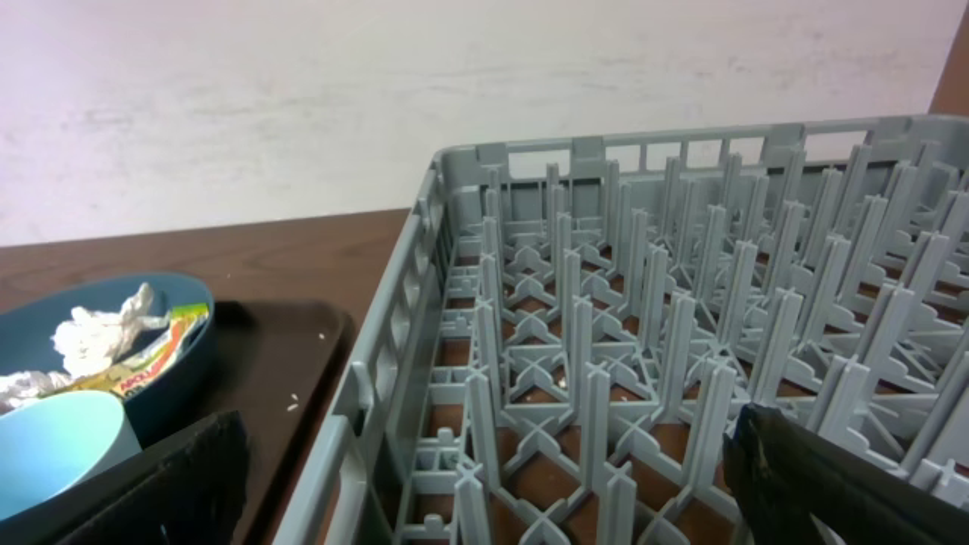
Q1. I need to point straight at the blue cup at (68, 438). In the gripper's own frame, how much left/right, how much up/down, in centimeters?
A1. left 20.3, down 10.3

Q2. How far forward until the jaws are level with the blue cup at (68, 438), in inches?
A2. 4.3

